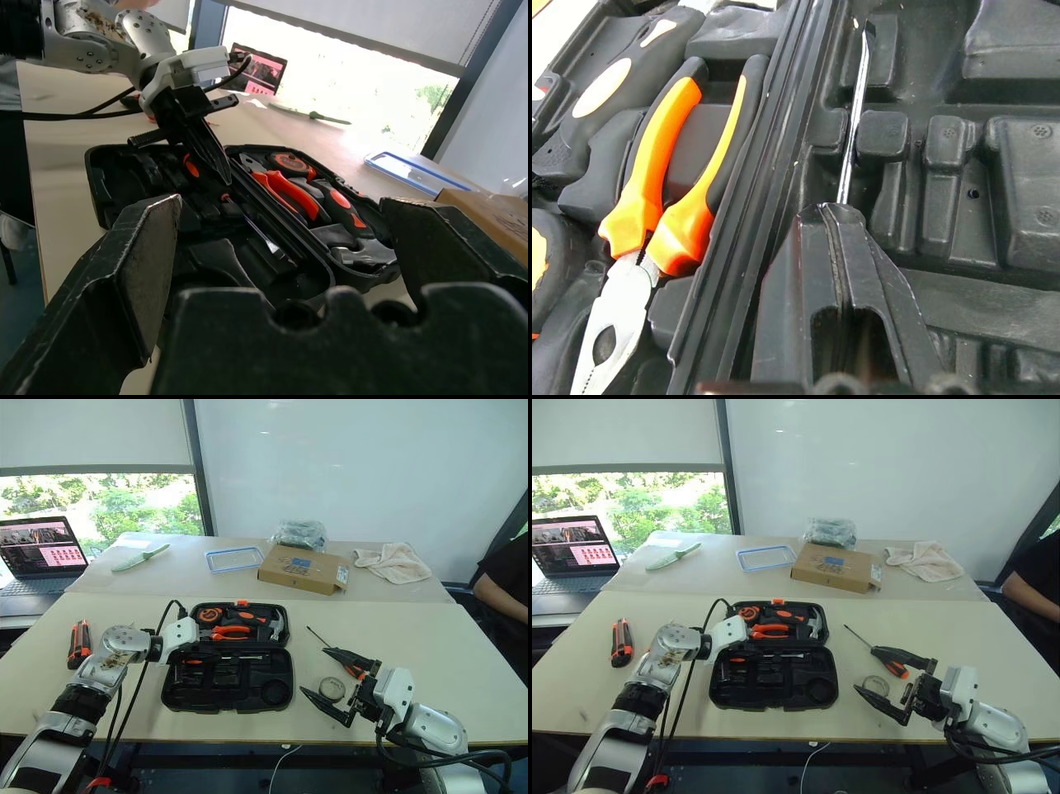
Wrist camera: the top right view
Input: What distance is the thin metal screwdriver shaft at (852, 123) from the camera at? Answer in a sentence.
Output: Relative to the camera, the thin metal screwdriver shaft at (852, 123) sits at a depth of 12.6 centimetres.
Input: How far away does the spot at pixel (576, 259) sit from the point where this was shot? Answer in a sentence.
Output: By my estimate, the spot at pixel (576, 259) is 13.1 centimetres from the camera.
Input: From the viewpoint of this shot, is the spot at pixel (915, 88) under 20 centimetres away?
Output: yes
Input: Guess how far the spot at pixel (984, 281) is from the lens. Answer in a sentence.
Output: The spot at pixel (984, 281) lies at roughly 10.5 centimetres from the camera.
